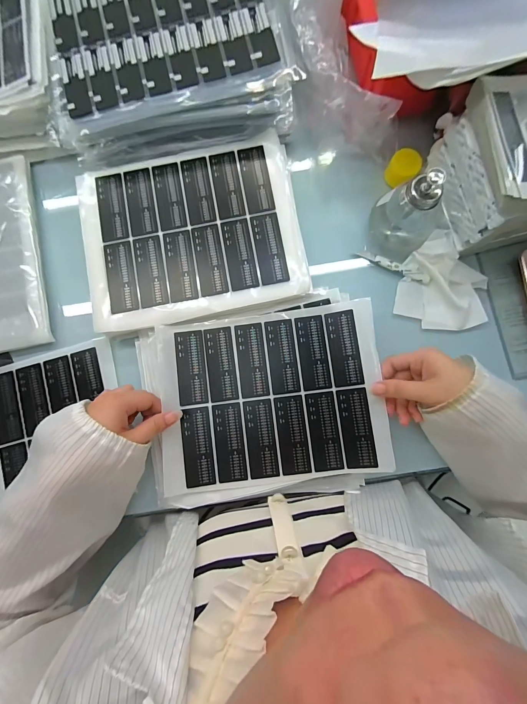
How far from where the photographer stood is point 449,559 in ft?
0.785

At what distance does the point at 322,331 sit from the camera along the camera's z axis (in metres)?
0.374

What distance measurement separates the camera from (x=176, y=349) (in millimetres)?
376

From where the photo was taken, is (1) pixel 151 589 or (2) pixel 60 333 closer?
(1) pixel 151 589

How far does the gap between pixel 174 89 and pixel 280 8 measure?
0.532ft

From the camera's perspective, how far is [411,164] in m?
0.398

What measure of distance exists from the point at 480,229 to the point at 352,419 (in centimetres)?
25.8

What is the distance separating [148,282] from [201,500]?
27.7 cm

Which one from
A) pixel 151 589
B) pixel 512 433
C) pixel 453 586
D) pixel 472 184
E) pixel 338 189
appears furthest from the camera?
pixel 338 189

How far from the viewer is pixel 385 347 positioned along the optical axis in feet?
1.318

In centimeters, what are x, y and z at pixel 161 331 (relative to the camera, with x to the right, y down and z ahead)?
(-12.8, -2.6, 37.1)

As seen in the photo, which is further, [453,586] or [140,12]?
[140,12]

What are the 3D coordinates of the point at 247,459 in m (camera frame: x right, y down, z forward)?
(-0.019, 0.131, 0.359)

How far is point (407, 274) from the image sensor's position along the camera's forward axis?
0.396 meters

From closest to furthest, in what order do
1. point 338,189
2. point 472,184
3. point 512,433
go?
point 512,433 → point 472,184 → point 338,189

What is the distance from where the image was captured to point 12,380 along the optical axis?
396 millimetres

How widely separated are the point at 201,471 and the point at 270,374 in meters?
0.144

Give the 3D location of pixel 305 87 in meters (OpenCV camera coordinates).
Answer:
(0.055, -0.346, 0.387)

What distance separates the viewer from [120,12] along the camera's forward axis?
360mm

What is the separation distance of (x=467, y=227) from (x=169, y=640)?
0.478 meters

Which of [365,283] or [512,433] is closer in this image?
[512,433]

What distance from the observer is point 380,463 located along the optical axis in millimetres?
343

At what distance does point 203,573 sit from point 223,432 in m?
0.142
